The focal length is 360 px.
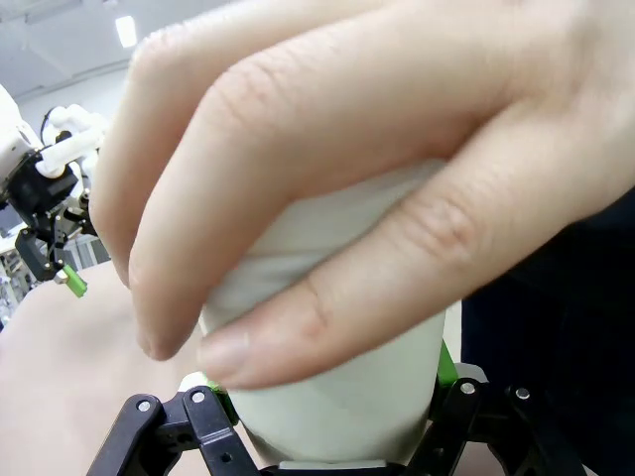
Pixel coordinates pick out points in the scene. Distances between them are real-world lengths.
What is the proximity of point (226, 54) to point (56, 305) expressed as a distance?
0.702m

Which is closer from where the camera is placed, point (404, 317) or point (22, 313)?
point (404, 317)

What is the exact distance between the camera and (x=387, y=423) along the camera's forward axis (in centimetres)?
9.1

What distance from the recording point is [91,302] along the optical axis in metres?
0.545

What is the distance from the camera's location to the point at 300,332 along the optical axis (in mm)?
65

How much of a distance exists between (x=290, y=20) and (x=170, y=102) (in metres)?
0.029

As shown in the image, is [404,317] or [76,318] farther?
[76,318]

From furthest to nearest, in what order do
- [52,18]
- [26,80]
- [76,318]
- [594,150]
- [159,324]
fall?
1. [26,80]
2. [52,18]
3. [76,318]
4. [159,324]
5. [594,150]

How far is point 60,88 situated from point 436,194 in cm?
675.8

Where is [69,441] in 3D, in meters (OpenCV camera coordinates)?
(-0.240, 0.189, 0.253)

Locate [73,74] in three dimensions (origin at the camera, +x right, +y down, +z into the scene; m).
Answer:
(-3.917, -2.763, 4.386)

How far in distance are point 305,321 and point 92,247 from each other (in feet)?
7.734

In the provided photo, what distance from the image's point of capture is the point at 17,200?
31.3 centimetres

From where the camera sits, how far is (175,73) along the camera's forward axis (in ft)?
0.208

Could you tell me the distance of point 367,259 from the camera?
0.205 ft

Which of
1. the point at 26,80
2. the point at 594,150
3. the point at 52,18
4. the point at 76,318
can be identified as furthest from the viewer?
the point at 26,80

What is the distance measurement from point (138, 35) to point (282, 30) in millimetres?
5141

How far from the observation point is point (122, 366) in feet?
1.207

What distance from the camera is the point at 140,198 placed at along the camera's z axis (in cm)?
7.6

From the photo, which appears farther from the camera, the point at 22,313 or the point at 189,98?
the point at 22,313

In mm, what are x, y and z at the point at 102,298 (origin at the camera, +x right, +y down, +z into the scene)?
(-376, 92, 551)

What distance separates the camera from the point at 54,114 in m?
1.538
